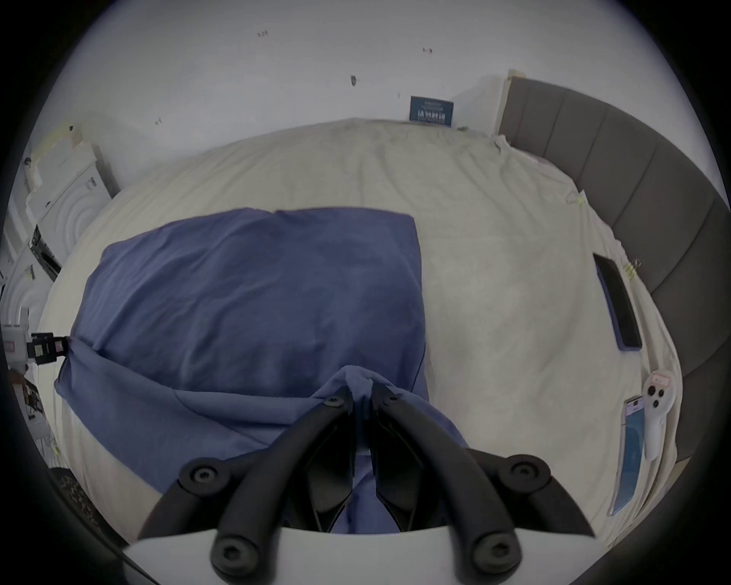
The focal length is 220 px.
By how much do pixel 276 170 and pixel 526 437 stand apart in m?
0.515

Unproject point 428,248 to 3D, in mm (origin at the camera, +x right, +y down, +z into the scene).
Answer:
(66, -47, 219)

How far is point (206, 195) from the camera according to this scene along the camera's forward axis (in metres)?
0.318

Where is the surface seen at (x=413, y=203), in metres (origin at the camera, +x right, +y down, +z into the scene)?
(0.063, -0.118, 0.266)

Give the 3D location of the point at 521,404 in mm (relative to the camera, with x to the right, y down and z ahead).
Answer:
(125, 89, 130)

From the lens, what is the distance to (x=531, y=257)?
0.211 metres

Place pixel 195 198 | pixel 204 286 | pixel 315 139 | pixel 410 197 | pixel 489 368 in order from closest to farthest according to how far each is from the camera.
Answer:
pixel 489 368 → pixel 204 286 → pixel 410 197 → pixel 195 198 → pixel 315 139

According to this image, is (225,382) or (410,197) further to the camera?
(410,197)

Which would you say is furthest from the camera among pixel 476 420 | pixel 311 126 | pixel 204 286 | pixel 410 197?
pixel 311 126

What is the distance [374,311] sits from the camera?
166 mm

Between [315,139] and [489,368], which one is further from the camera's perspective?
[315,139]

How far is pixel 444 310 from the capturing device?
17.8 cm

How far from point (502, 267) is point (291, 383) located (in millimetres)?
231

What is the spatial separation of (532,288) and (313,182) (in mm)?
334

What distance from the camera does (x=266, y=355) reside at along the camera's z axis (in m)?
0.150

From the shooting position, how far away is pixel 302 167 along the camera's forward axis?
34.9 centimetres

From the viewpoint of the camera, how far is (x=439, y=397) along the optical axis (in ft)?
0.459

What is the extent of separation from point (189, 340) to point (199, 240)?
148 millimetres

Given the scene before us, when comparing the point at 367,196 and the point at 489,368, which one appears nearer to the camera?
the point at 489,368

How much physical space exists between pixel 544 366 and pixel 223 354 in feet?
0.911

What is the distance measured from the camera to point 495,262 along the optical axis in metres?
0.207

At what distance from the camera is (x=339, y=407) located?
81mm

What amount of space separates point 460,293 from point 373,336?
0.093 m
